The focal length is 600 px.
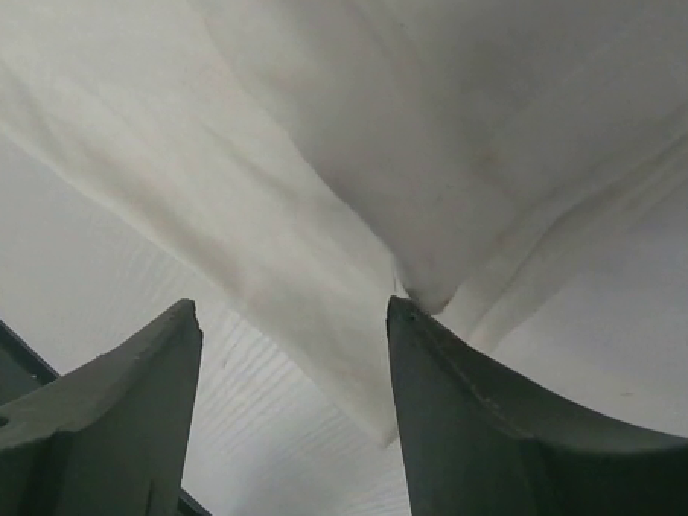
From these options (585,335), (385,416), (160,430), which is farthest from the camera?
(385,416)

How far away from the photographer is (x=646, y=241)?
13.7 cm

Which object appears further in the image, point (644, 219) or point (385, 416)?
point (385, 416)

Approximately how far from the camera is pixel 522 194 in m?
0.145

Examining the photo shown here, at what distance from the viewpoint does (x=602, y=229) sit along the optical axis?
0.139 m

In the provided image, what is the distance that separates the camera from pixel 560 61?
12.3 cm

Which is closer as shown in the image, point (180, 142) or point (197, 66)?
point (197, 66)

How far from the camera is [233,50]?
15.6 cm

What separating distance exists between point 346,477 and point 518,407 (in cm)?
22.7

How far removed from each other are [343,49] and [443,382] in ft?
0.280

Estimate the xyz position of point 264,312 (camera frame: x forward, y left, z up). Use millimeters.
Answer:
(217, 30, -21)

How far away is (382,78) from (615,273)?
7.3 cm

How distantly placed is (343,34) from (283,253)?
0.083m

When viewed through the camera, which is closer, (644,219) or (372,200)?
(644,219)

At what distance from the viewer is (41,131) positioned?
0.224m

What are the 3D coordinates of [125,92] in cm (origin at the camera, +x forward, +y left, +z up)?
(19.2, 7.4, 5.6)

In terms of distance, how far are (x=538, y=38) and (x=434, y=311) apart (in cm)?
7.7

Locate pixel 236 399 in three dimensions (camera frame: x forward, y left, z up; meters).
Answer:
(0.295, 0.055, -0.072)

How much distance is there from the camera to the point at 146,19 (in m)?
0.167

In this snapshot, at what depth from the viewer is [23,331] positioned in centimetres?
38.0

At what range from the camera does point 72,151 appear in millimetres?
223

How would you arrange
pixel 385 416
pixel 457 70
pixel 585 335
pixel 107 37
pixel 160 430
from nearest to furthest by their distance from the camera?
pixel 160 430 < pixel 457 70 < pixel 585 335 < pixel 107 37 < pixel 385 416

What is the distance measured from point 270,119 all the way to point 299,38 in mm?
31
